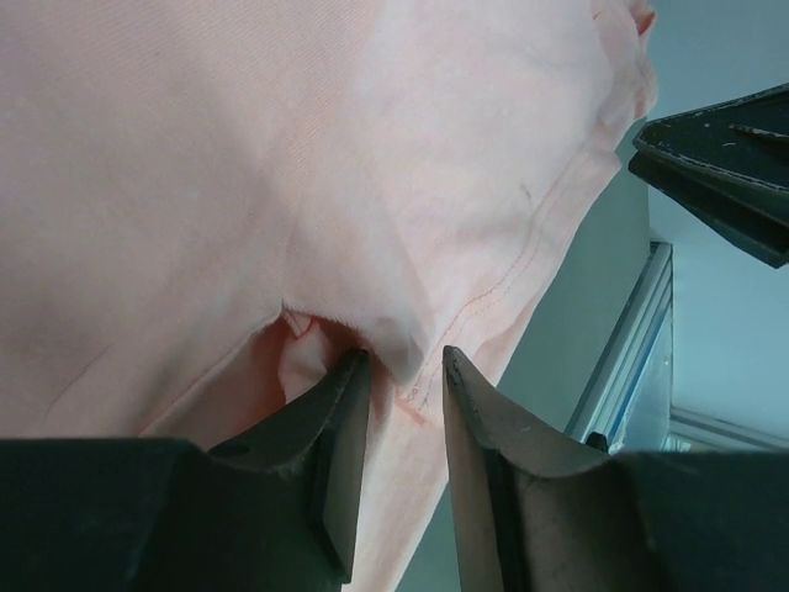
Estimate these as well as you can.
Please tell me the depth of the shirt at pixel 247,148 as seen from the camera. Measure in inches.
3.9 inches

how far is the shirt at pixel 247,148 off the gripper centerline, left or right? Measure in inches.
1.3 inches to the left

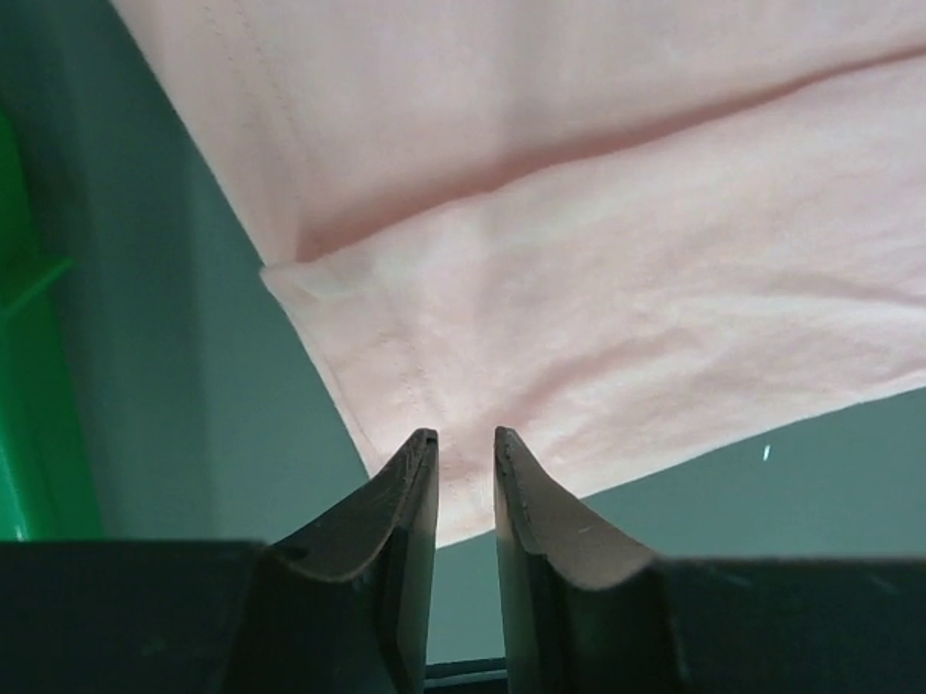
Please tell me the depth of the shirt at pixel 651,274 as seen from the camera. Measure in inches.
7.4 inches

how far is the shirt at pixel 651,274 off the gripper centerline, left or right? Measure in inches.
2.3 inches to the right

